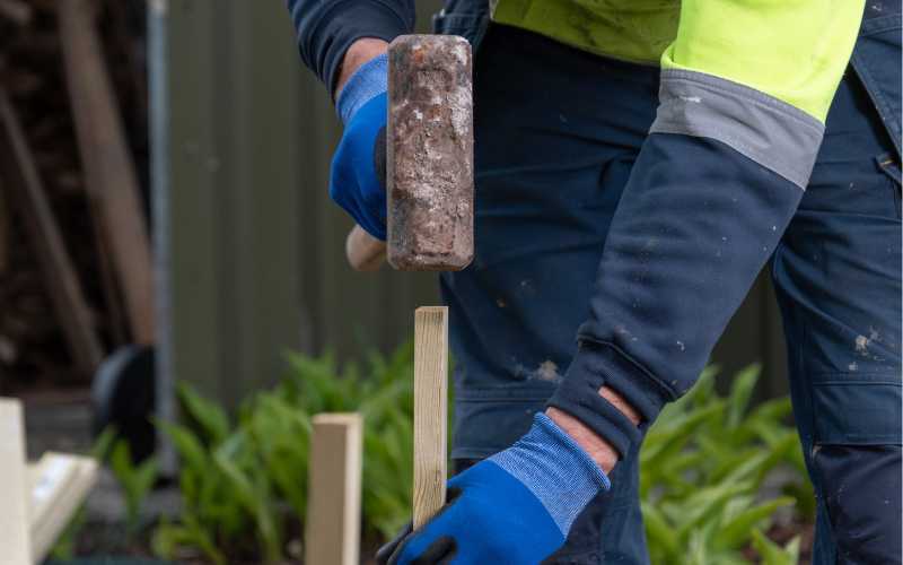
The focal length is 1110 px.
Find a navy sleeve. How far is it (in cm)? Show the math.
Position in the image: (673, 276)
Endpoints: (594, 429), (734, 149)
Size in the image = √((734 - 594)² + (429 - 149)²) = 313 px
Real size ≈ 24.3 cm
Depth = focal length · real size / size in the image = 1110 · 24.3 / 313 = 86.2 cm
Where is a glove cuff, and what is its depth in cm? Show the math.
Position in the image: (554, 470)
Endpoints: (523, 437), (586, 504)
Size in the image = √((586 - 523)² + (504 - 437)²) = 92 px
Real size ≈ 7.3 cm
Depth = focal length · real size / size in the image = 1110 · 7.3 / 92 = 88.1 cm
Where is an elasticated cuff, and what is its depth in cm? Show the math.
Position in the image: (616, 379)
Endpoints: (570, 366), (651, 423)
Size in the image = √((651 - 570)² + (423 - 366)²) = 99 px
Real size ≈ 7.7 cm
Depth = focal length · real size / size in the image = 1110 · 7.7 / 99 = 86.3 cm
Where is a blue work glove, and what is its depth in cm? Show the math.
Position in the image: (364, 147)
Endpoints: (361, 226), (370, 59)
Size in the image = √((370 - 361)² + (226 - 59)²) = 167 px
Real size ≈ 15.9 cm
Depth = focal length · real size / size in the image = 1110 · 15.9 / 167 = 105.7 cm
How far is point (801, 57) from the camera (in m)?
0.865
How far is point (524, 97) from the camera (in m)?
1.206
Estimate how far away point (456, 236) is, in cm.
92.5
